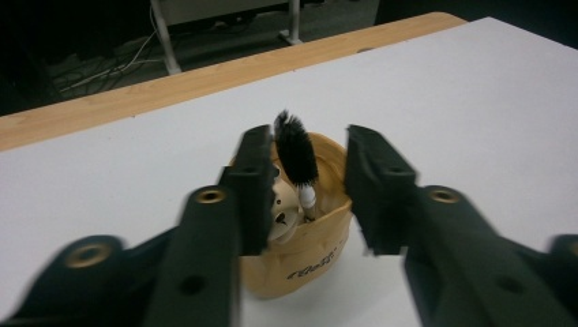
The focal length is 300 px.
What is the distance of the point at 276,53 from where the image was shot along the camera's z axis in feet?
1.499

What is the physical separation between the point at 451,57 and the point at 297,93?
24.3cm

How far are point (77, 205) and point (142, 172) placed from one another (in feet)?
0.181

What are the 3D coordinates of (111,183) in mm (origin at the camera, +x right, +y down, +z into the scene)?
(-155, 17, 256)

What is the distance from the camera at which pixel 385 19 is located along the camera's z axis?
137.6 cm

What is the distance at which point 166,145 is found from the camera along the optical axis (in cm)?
28.9

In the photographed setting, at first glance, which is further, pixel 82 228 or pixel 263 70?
pixel 263 70

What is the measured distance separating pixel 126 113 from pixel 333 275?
0.300 meters

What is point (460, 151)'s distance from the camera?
0.289 m

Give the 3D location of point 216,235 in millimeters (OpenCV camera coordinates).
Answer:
(-16, 16, 67)

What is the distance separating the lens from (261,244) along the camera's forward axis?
92 millimetres

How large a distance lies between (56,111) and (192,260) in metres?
0.401

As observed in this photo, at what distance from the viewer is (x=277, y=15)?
7.513ft

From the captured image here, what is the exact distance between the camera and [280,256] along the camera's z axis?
15.1 cm

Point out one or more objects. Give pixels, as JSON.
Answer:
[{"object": "black-bristled brush", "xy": [295, 149]}]

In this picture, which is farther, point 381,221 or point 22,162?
point 22,162

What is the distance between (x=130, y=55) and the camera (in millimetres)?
1827

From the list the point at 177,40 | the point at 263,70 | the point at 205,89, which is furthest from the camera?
the point at 177,40
